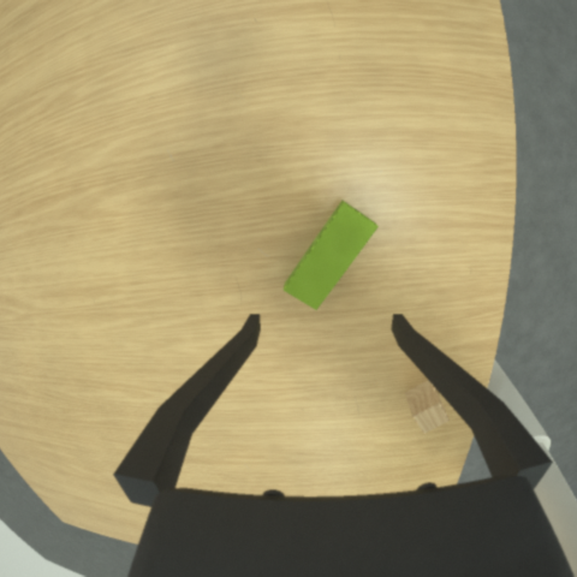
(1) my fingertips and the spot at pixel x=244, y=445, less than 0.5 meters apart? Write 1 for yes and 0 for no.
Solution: 1
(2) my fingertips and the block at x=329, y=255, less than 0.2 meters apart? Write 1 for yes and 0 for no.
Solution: 1
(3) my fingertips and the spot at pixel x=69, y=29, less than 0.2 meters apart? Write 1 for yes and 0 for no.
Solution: 0
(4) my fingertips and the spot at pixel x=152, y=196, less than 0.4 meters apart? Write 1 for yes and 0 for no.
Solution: 1
